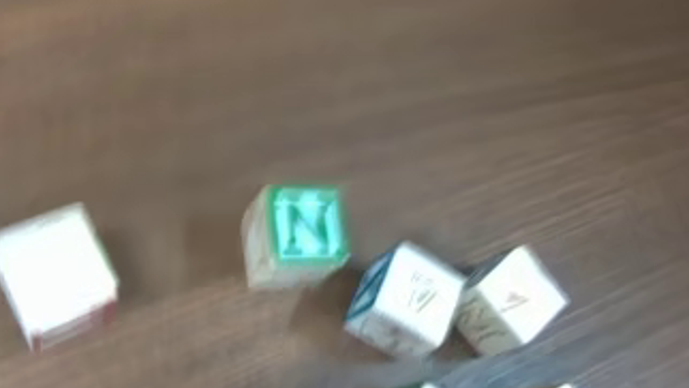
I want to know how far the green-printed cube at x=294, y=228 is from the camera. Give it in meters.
In camera coordinates, the green-printed cube at x=294, y=228 has a depth of 0.253 meters.
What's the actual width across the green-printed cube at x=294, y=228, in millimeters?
From the image, the width of the green-printed cube at x=294, y=228 is estimated at 39 millimeters.
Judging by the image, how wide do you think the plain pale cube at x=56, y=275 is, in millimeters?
The real-world width of the plain pale cube at x=56, y=275 is close to 32 millimeters.
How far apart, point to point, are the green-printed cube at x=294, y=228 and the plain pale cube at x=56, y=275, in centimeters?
The actual distance between the green-printed cube at x=294, y=228 and the plain pale cube at x=56, y=275 is close to 8.4 centimeters.
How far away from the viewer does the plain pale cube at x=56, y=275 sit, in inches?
The plain pale cube at x=56, y=275 appears at a camera distance of 8.7 inches.
